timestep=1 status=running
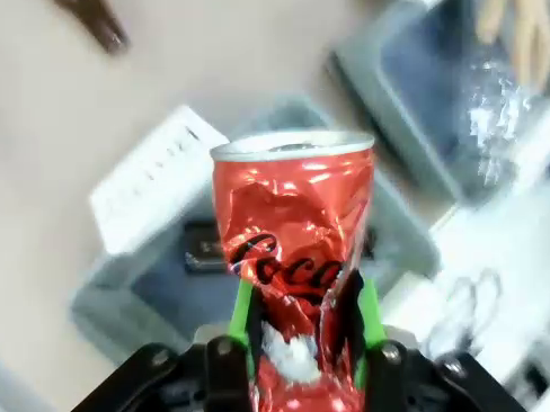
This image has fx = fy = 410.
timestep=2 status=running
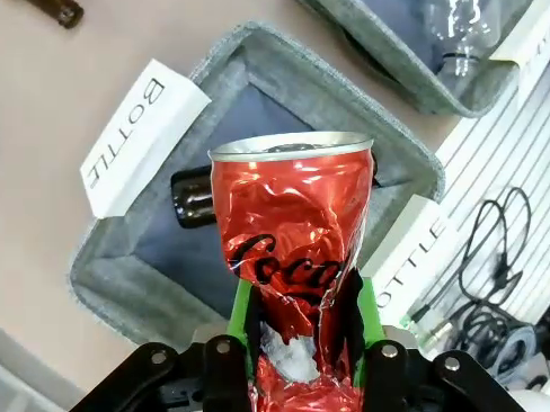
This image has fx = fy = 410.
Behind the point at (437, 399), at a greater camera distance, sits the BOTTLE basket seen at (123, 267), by 29.2cm.
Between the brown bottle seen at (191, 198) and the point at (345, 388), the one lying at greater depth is the brown bottle seen at (191, 198).
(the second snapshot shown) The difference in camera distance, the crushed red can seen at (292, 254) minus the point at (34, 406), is -97.0cm.
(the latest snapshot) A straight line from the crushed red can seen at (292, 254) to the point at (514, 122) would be 64.4cm long.
